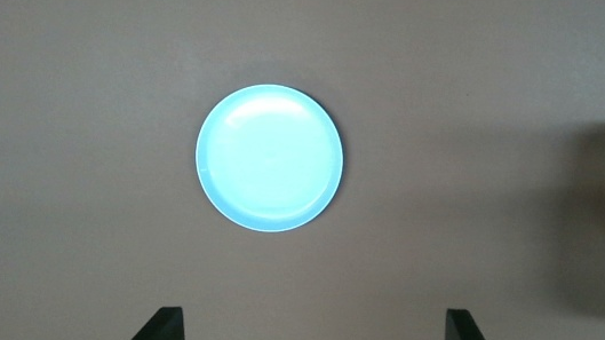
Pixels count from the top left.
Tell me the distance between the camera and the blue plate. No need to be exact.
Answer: The distance from the camera to the blue plate comes out to 0.57 m.
